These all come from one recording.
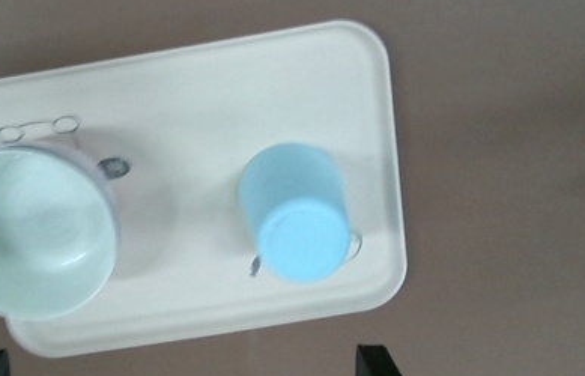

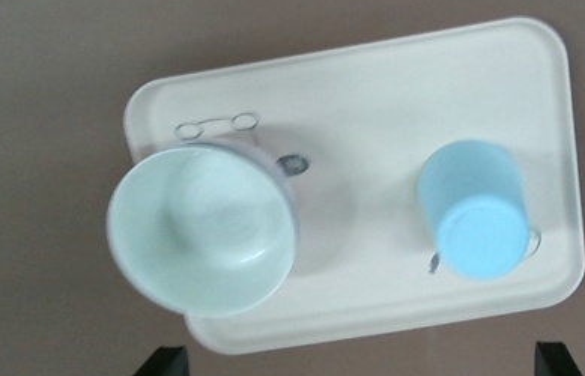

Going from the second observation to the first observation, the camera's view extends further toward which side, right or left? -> right
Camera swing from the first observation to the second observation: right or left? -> left
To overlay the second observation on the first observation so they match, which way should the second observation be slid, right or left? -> left
